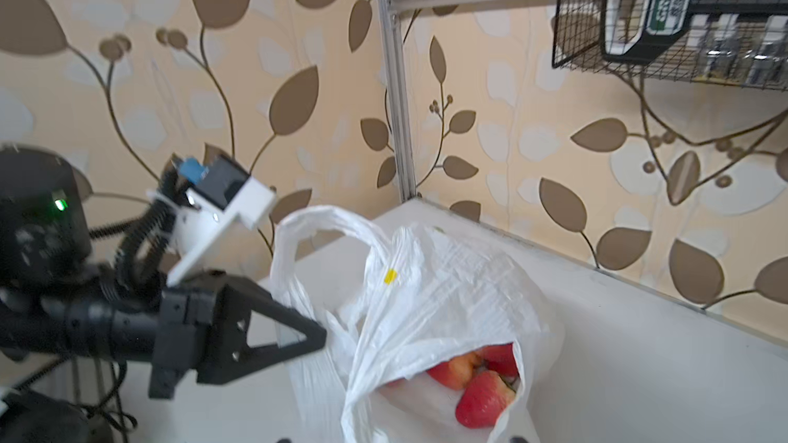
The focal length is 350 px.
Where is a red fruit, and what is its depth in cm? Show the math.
Pixel: (488, 395)
Endpoints: (465, 426), (501, 379)
Apparent size = √((501 − 465)² + (426 − 379)²) = 59 px
Real size ≈ 7.0 cm
Depth = focal length × real size ÷ apparent size = 350 × 7.0 ÷ 59 = 41.5 cm
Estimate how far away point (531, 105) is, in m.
0.63
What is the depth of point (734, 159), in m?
0.46
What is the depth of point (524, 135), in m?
0.67
